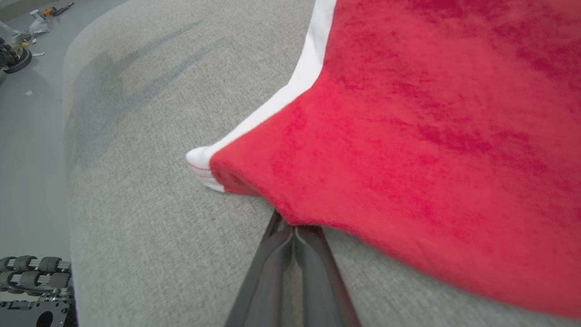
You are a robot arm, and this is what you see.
(1) distance from camera to pixel 158,268 in cm? No need to be exact. Number only.
Solution: 10
(2) Pixel 143,268: less than 20 centimeters from camera?
Solution: yes
(3) Checking: how far is pixel 164,298 from pixel 142,217 in cm? No need to be exact. Number only.
Solution: 4
(4) What depth would a depth sensor at the camera report for pixel 164,298 in cm? No need to be exact. Number only.
Solution: 10
(5) Can you tell if pixel 142,217 is more than 8.1 centimeters away from the camera?
Solution: yes
